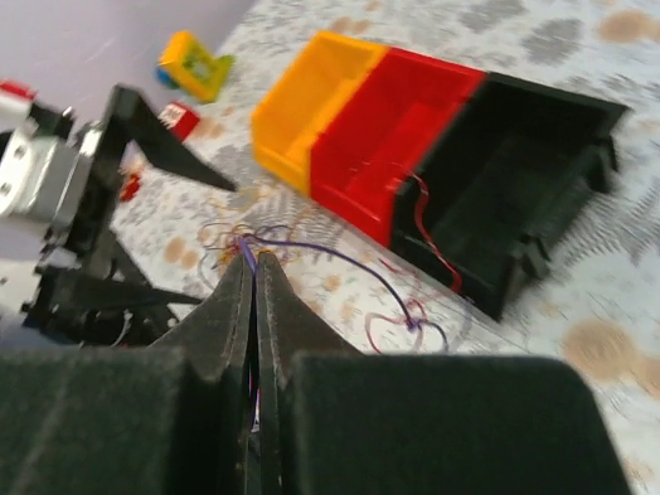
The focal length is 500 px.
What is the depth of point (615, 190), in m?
0.406
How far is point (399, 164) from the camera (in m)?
0.543
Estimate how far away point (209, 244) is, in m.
0.664
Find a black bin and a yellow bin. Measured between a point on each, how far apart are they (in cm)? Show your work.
Black bin: pixel (525, 154), depth ≈ 46.3 cm
Yellow bin: pixel (334, 63), depth ≈ 63.3 cm
Gap in the image plane ≈ 20.3 cm
Depth gap = 63.3 − 46.3 = 17.0 cm
Distance = √(gap in the image plane² + depth gap²) = √(20.3² + 17.0²) = 26.5 cm
